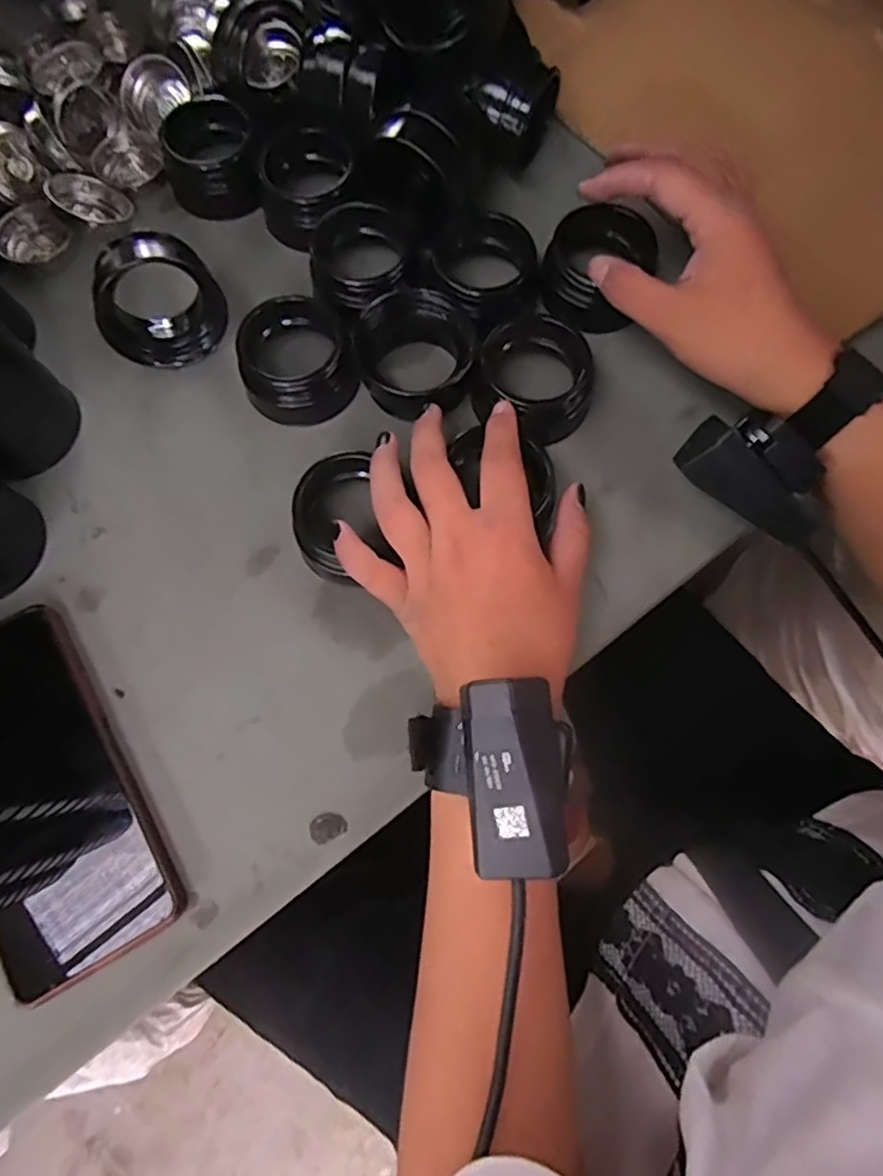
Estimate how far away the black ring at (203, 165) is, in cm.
39.6
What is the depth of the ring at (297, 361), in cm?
35.1
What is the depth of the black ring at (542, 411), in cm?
35.2
